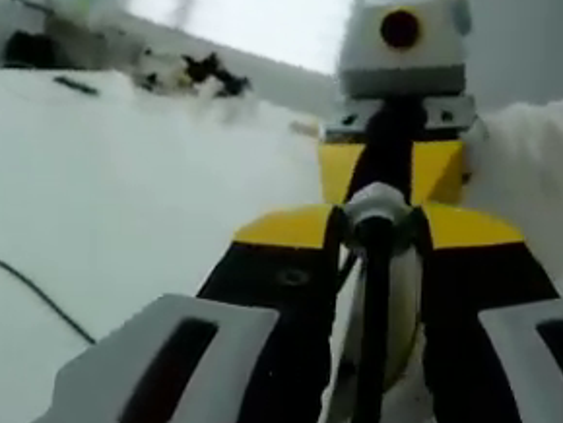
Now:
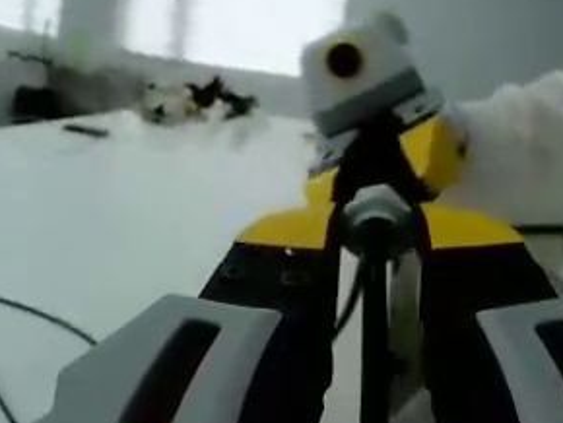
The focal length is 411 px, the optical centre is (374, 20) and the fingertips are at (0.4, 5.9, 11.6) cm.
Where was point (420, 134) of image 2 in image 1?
[429, 150]
